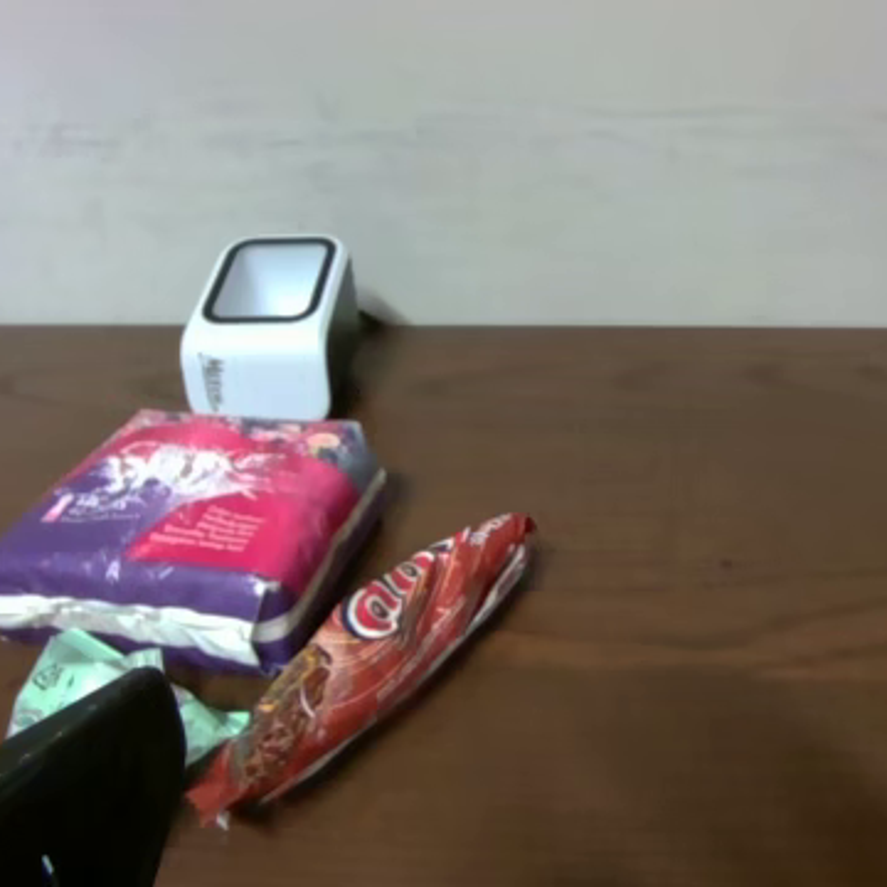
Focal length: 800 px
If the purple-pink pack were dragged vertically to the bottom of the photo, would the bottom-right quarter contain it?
no

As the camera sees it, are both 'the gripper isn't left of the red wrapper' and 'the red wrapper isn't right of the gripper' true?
yes

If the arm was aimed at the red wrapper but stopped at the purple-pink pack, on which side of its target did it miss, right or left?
left

